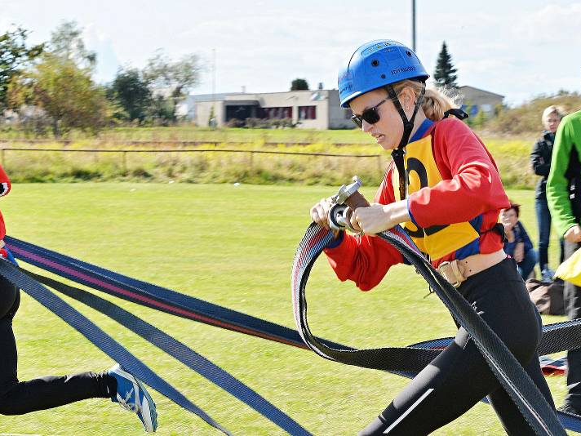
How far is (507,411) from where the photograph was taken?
3031 mm

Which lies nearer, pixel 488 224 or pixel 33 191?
pixel 488 224

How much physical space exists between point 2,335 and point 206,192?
17812 millimetres

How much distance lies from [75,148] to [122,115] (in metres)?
34.0

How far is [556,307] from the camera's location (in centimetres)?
742

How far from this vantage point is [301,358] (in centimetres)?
623

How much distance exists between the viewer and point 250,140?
4352 centimetres

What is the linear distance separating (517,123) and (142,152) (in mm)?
19847

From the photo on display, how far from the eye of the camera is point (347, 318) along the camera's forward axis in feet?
25.4

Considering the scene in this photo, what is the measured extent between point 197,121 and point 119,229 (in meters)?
66.2

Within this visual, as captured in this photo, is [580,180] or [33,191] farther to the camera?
[33,191]

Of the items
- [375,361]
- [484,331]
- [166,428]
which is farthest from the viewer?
[166,428]

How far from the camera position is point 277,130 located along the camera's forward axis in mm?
58497

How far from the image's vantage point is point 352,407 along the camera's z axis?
16.8 ft

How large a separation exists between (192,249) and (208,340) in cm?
533

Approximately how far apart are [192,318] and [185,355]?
0.30 m

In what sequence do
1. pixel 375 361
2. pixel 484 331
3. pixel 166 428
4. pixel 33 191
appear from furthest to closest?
1. pixel 33 191
2. pixel 166 428
3. pixel 375 361
4. pixel 484 331

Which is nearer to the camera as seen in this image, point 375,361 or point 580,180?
point 375,361

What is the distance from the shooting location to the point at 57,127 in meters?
50.2

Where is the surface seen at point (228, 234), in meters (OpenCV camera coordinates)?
(-0.99, 0.27, 13.75)

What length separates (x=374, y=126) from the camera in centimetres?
305

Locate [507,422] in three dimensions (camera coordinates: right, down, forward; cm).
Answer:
(77, 73, 305)

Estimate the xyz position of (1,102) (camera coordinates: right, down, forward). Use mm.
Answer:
(-17275, -6895, 50949)
